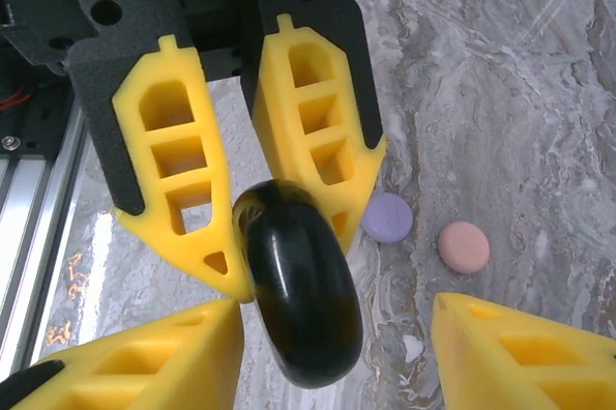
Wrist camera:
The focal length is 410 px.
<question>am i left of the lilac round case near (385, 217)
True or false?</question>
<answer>True</answer>
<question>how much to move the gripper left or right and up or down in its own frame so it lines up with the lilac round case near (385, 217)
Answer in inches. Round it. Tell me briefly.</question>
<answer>Shift 2in right and 5in down.</answer>
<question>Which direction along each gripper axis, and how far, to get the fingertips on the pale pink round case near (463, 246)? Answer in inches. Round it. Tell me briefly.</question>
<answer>Go 5in right, 6in down and 9in forward.</answer>
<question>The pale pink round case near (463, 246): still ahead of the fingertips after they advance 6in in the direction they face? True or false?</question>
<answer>True</answer>
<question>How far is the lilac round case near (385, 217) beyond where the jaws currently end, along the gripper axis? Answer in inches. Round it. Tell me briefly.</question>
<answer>10in.</answer>
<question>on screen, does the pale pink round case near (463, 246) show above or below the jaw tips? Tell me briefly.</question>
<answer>In the photo, the pale pink round case near (463, 246) is above the jaw tips.</answer>
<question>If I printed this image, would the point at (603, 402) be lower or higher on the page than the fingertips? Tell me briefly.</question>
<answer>In the image, the point at (603, 402) appears lower than the fingertips.</answer>
